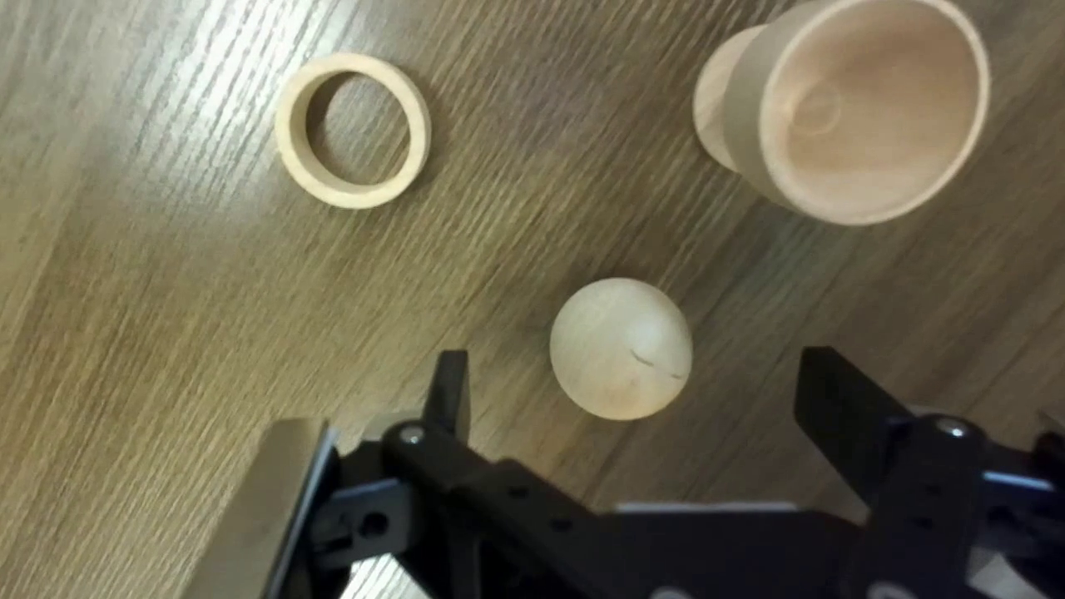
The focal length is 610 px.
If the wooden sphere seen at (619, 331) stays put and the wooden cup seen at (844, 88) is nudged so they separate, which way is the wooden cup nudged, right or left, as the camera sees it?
right
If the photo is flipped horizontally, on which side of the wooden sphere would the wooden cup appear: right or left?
left
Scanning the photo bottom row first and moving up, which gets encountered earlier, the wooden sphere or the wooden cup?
the wooden sphere
